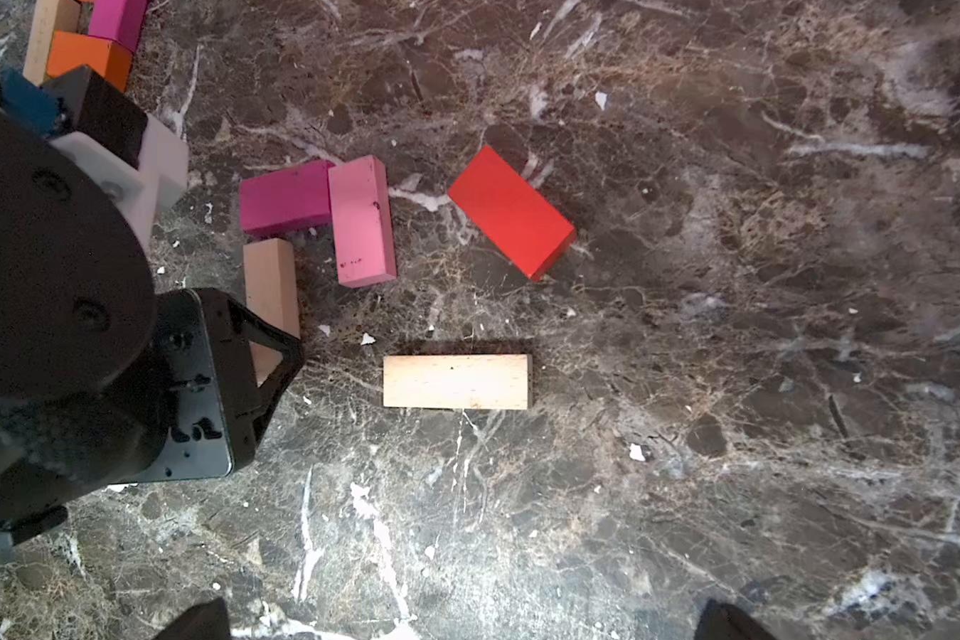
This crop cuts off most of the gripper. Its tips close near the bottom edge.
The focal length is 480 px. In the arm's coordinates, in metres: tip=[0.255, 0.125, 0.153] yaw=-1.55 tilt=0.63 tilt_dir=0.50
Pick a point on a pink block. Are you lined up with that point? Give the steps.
Pink block: pixel (362, 227)
Going straight down, the gripper lands at: (556, 492)
Error right in the image ≈ -0.097 m
Error up in the image ≈ 0.126 m
Image right, in the arm's axes = (cos(yaw), sin(yaw)) = (cos(-1.55), sin(-1.55)) = (0.021, -1.000)
Image up, in the arm's axes = (-sin(yaw), cos(yaw)) = (1.000, 0.021)
Move = error right * image right + error up * image up = -0.097 * (0.021, -1.000) + 0.126 * (1.000, 0.021) = (0.124, 0.100) m
New position = tip + move = (0.255, 0.125) + (0.124, 0.100) = (0.379, 0.225) m
Length of the move = sqrt(0.124^2 + 0.100^2) = 0.159 m
Lined up (within 0.02 m)? 0.159 >= 0.02, so no
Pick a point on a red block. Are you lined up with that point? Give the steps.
Red block: pixel (509, 210)
Going straight down, the gripper lands at: (556, 492)
Error right in the image ≈ -0.018 m
Error up in the image ≈ 0.126 m
Image right, in the arm's axes = (cos(yaw), sin(yaw)) = (cos(-1.55), sin(-1.55)) = (0.021, -1.000)
Image up, in the arm's axes = (-sin(yaw), cos(yaw)) = (1.000, 0.021)
Move = error right * image right + error up * image up = -0.018 * (0.021, -1.000) + 0.126 * (1.000, 0.021) = (0.126, 0.021) m
New position = tip + move = (0.255, 0.125) + (0.126, 0.021) = (0.381, 0.146) m
Length of the move = sqrt(0.126^2 + 0.021^2) = 0.128 m
Lined up (within 0.02 m)? 0.128 >= 0.02, so no
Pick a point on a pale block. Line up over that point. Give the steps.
Pale block: pixel (452, 382)
Going straight down, the gripper lands at: (556, 492)
Error right in the image ≈ -0.048 m
Error up in the image ≈ 0.050 m
Image right, in the arm's axes = (cos(yaw), sin(yaw)) = (cos(-1.55), sin(-1.55)) = (0.021, -1.000)
Image up, in the arm's axes = (-sin(yaw), cos(yaw)) = (1.000, 0.021)
Move = error right * image right + error up * image up = -0.048 * (0.021, -1.000) + 0.050 * (1.000, 0.021) = (0.049, 0.049) m
New position = tip + move = (0.255, 0.125) + (0.049, 0.049) = (0.304, 0.174) m
Length of the move = sqrt(0.049^2 + 0.049^2) = 0.069 m
Lined up already (within 0.02 m)? 0.069 >= 0.02, so no
